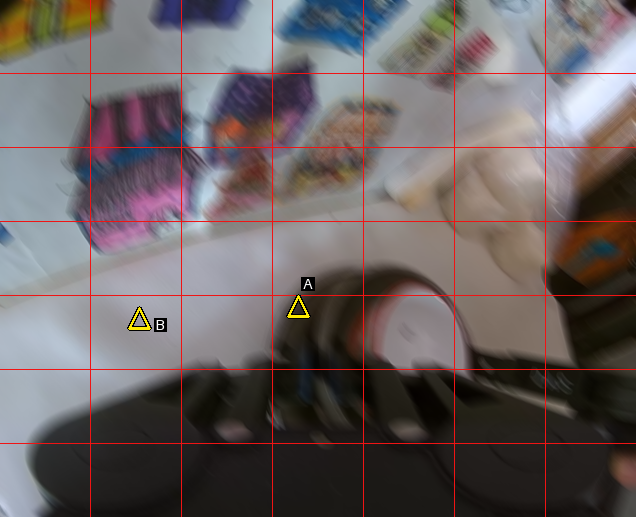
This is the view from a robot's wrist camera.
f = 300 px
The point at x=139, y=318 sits 16.3 centimeters from the camera.
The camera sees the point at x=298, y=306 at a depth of 18.1 centimeters.
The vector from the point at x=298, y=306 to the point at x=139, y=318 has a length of 10.4 centimeters.
